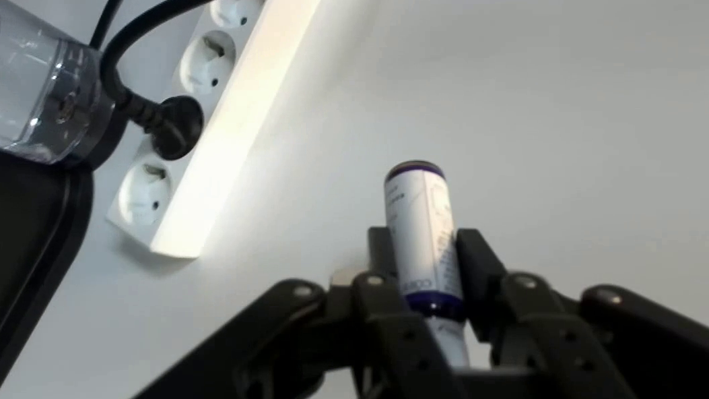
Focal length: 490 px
1. Do you think the strip at (233, 119) or the label at (421, 221) is closer to the camera?
label
2. How much distance lies between point (570, 30) and the strip at (233, 119), point to point? Use cm. A rough figure will do. Just the number.
19
3. If I drew a straight line from the label at (421, 221) to point (611, 64), how long would it be? Use cm. A rough figure will do. Just the number.
14
4. Between point (19, 262) and point (611, 64), which is at greater depth?
point (19, 262)
5. Out of point (570, 30) and point (23, 207), which is closer in?
point (570, 30)
6. Report the depth value at point (311, 232). Use cm. A rough figure will do. Just the number.
28
7. Is the gap between the camera and point (260, 30) smaller than 40 centimeters?
Yes
8. How far are point (19, 262) and point (260, 30) from each other? Use cm. A rough figure will do. Just the number.
24
